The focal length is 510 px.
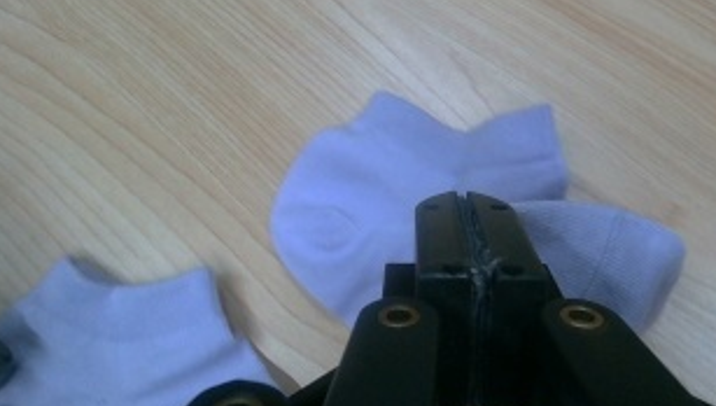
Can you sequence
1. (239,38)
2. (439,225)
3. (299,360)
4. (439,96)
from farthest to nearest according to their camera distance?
(239,38) > (439,96) > (299,360) > (439,225)

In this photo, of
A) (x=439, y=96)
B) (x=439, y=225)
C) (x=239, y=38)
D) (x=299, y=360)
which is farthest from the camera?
(x=239, y=38)

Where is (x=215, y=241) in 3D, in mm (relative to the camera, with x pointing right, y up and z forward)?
(-49, -14, 182)

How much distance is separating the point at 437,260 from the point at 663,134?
0.418 ft

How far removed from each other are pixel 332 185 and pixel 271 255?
32mm

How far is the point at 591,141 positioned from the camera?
0.169 metres

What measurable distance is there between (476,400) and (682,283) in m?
0.106

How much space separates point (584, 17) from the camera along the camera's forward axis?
0.184m

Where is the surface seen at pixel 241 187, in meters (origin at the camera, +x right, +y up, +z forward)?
(-0.041, 0.005, 0.187)

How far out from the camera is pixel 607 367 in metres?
0.059

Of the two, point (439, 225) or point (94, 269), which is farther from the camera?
point (94, 269)

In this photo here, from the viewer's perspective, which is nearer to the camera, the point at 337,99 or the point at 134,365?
the point at 134,365

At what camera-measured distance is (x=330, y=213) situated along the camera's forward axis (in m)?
0.172

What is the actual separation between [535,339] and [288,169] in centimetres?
12.7

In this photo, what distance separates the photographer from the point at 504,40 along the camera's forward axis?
186 millimetres

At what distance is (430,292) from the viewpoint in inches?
3.13

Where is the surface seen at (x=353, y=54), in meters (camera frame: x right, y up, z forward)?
(-0.001, 0.056, 0.196)

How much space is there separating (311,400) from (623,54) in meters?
0.170

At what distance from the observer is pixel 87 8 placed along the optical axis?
0.226m

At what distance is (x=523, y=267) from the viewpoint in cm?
7.8

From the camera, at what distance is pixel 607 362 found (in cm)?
6.0

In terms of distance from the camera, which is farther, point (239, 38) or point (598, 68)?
point (239, 38)

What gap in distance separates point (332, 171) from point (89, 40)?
0.124 metres
